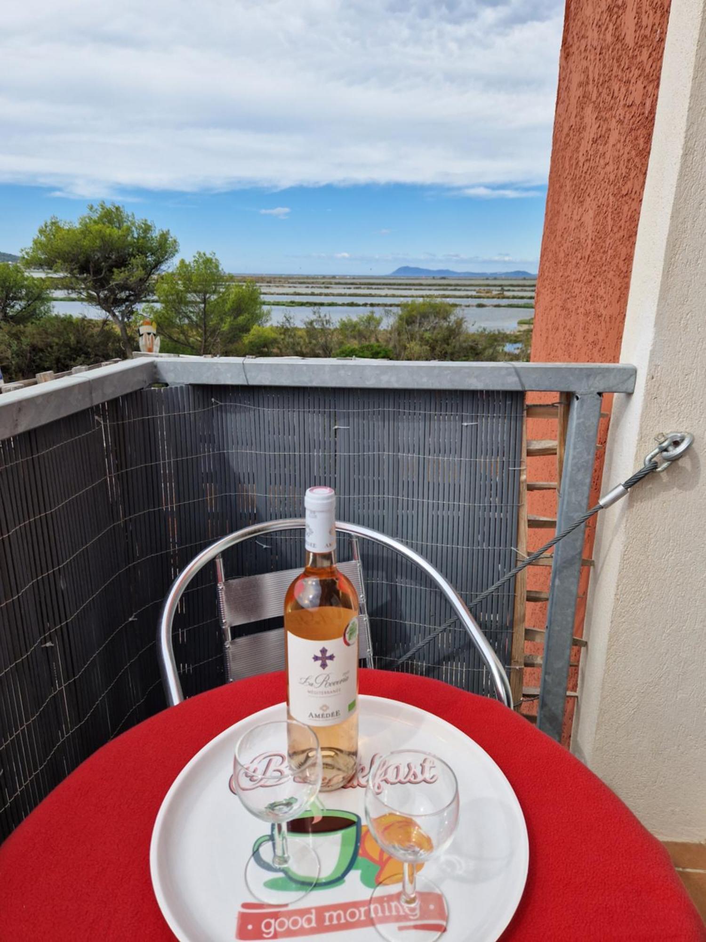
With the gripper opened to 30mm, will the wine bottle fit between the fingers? no
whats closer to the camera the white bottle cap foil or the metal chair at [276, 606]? the white bottle cap foil
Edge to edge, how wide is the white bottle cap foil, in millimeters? 26mm
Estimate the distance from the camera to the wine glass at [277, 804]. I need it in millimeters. 689mm
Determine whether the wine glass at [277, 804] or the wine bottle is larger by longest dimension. the wine bottle
